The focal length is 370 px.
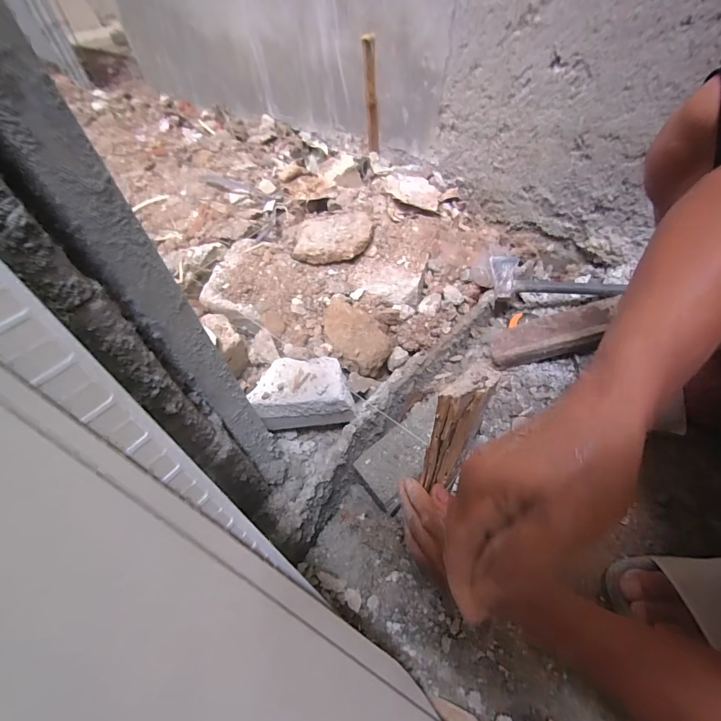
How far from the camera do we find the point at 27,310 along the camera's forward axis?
0.157 m

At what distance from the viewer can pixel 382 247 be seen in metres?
0.721

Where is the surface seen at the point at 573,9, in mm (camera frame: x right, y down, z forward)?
(316, -520, 517)

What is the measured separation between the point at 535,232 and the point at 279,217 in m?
0.568

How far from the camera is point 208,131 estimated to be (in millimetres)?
1206

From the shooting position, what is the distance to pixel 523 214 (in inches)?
30.25

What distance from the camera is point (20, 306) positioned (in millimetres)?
156

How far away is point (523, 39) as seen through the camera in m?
0.582

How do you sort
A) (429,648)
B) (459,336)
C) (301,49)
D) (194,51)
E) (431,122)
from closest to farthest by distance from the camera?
(429,648) < (459,336) < (431,122) < (301,49) < (194,51)

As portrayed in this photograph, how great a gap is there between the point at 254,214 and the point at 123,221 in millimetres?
627

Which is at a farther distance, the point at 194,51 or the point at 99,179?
the point at 194,51

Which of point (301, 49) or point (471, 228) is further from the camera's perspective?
point (301, 49)

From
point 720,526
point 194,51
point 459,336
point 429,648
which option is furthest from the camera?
point 194,51

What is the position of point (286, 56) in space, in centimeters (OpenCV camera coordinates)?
(-19.6, -81.3, 95.9)

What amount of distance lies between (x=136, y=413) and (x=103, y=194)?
0.513 feet

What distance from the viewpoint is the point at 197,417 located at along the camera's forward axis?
36.8 cm

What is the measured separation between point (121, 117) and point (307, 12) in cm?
94.1

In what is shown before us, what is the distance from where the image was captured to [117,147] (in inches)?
46.84

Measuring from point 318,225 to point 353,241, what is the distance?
8.2 centimetres

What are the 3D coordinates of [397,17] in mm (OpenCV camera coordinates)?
(76, -686, 709)

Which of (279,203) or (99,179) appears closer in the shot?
(99,179)

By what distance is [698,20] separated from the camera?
44.6cm

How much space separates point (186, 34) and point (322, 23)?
2.084 ft
